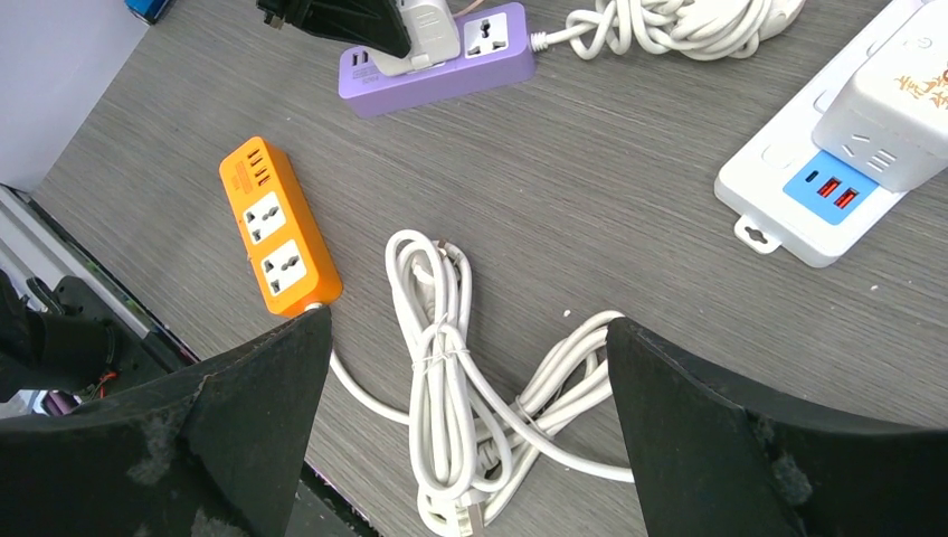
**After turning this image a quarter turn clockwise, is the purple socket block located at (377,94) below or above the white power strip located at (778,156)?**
Above.

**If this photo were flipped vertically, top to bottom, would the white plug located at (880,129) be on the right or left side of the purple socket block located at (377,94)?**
Right.

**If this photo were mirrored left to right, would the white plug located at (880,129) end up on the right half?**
No.

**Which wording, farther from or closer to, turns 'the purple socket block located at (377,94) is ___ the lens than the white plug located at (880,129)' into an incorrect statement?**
Closer to.

